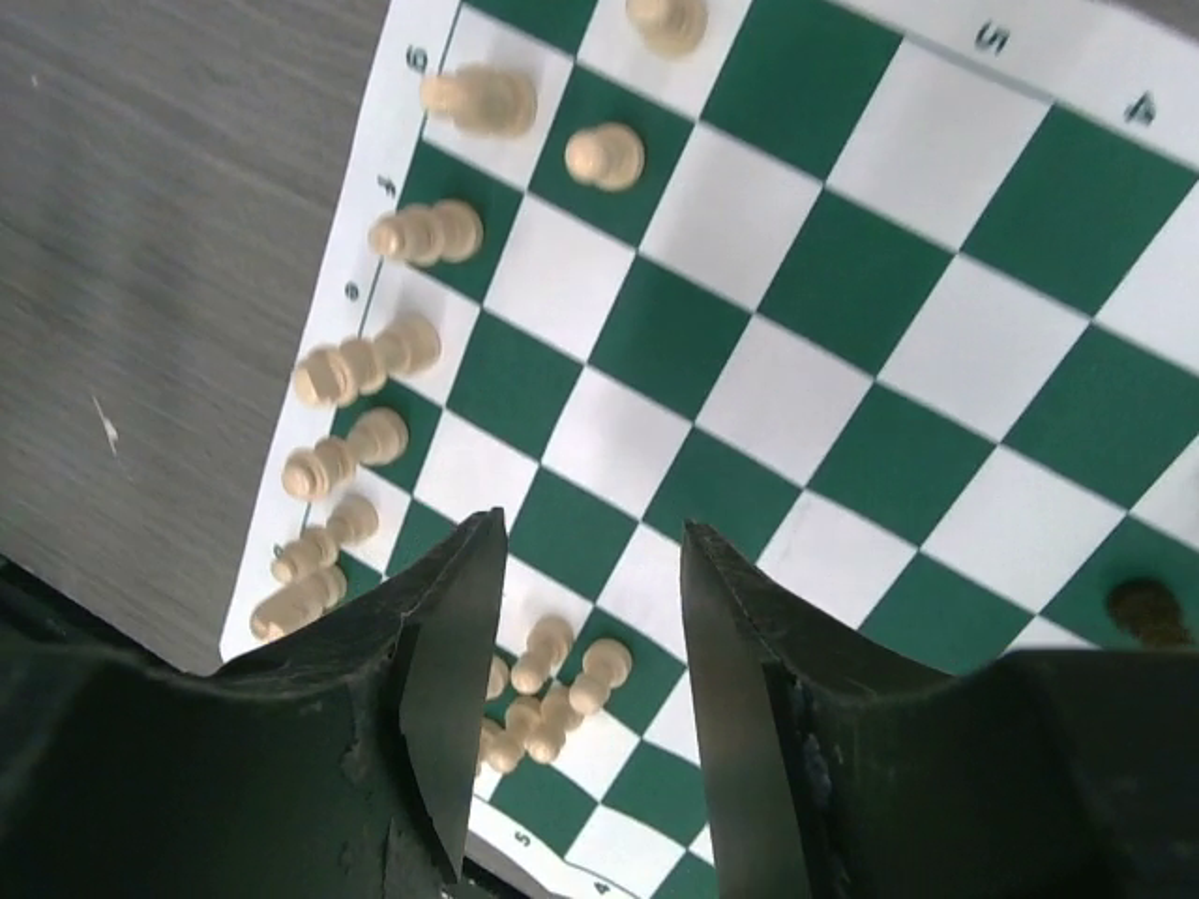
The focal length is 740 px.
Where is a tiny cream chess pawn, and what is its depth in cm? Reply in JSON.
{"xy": [606, 158], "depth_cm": 18.0}
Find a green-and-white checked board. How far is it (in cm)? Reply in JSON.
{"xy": [875, 332], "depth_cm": 19.4}
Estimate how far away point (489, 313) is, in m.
0.225
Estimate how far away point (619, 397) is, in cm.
22.1
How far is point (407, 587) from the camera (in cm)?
10.3
